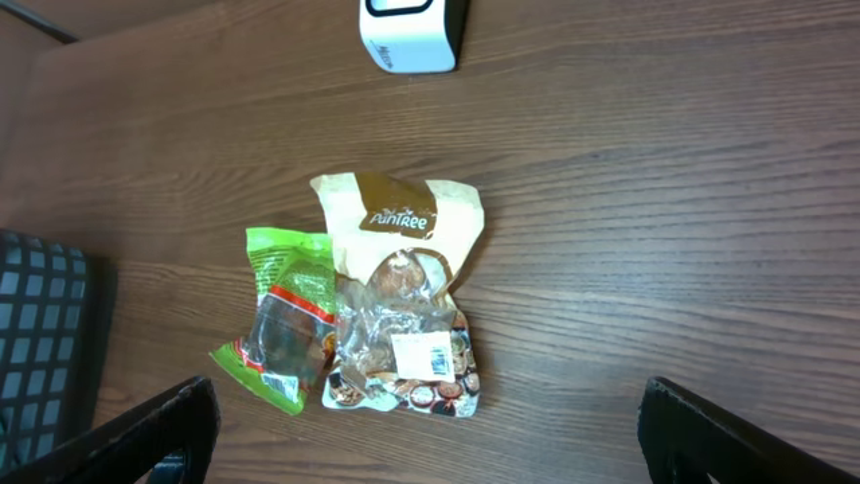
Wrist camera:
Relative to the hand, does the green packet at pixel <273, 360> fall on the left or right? Left.
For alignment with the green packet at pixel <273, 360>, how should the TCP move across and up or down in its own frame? Left: 14.3 centimeters / down: 19.8 centimeters.
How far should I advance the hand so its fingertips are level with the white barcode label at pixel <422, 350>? 21.0 centimeters.
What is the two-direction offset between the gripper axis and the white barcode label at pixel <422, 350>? Left: 0.4 centimeters / down: 15.4 centimeters.
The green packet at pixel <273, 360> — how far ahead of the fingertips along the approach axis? 24.7 centimeters.
